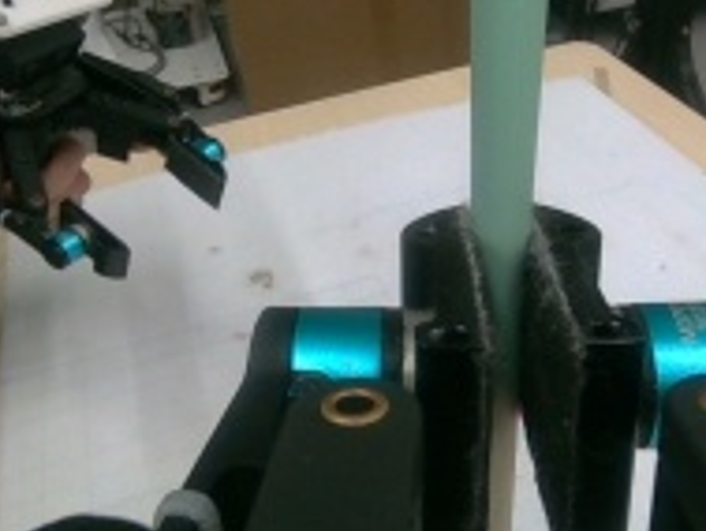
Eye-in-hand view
camera proximity the point at 252,274 vs the point at 57,121: point at 57,121
depth of the point at 184,173 (mm): 433
which farther the point at 607,484 or the point at 655,166: point at 655,166
camera range to the point at 20,252 (mm): 616
